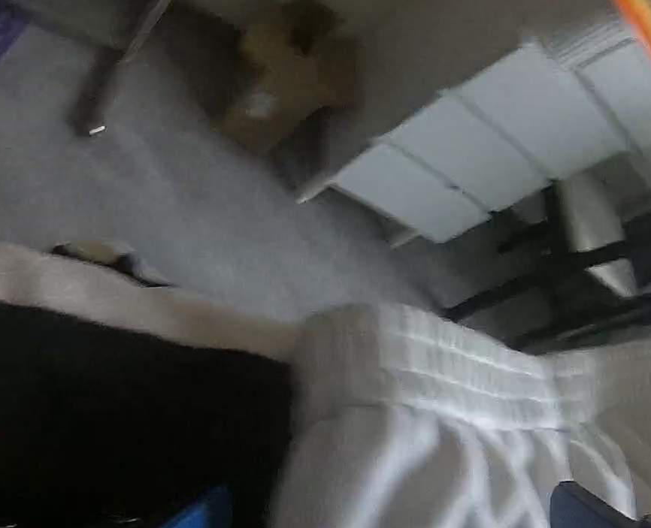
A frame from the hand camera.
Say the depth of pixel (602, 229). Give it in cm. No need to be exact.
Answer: 136 cm
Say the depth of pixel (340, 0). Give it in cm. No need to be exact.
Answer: 126 cm
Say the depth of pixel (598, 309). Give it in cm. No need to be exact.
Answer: 148 cm
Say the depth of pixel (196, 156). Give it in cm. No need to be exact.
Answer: 115 cm
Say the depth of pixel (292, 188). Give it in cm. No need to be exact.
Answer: 130 cm
